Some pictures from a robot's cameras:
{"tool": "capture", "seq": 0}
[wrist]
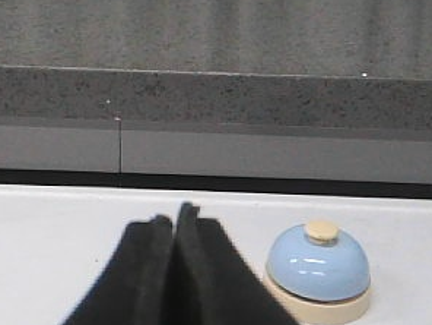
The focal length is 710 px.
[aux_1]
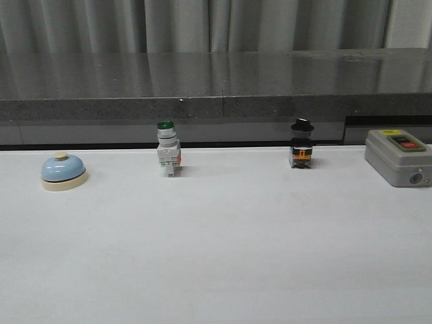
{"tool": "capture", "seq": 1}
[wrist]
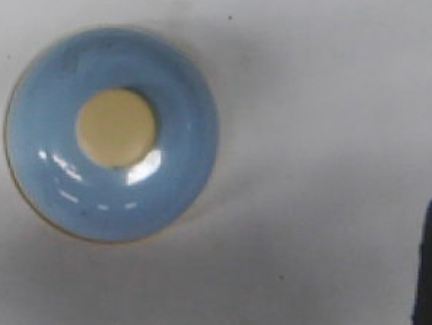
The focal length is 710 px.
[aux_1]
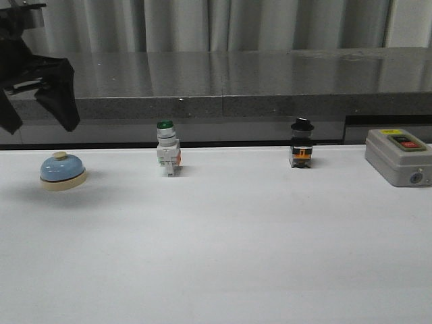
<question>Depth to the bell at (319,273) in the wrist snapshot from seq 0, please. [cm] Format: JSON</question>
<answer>{"result_cm": 41.8}</answer>
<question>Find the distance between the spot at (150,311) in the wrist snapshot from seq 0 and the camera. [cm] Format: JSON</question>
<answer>{"result_cm": 9.2}</answer>
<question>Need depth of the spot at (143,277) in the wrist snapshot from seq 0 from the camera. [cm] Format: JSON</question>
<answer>{"result_cm": 10.0}</answer>
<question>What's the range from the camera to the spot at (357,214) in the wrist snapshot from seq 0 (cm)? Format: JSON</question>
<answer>{"result_cm": 53.1}</answer>
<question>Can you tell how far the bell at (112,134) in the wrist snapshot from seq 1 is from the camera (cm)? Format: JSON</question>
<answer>{"result_cm": 18.5}</answer>
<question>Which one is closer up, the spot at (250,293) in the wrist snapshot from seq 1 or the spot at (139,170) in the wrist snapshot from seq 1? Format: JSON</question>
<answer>{"result": "spot at (139,170) in the wrist snapshot from seq 1"}</answer>
